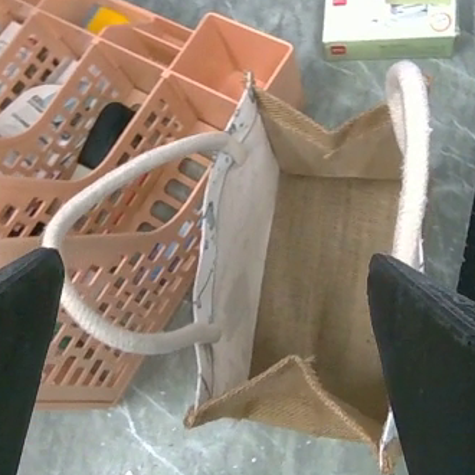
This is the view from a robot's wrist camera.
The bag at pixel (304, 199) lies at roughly 48 cm from the camera.
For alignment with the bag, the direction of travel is right.
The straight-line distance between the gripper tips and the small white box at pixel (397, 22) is 40 cm.
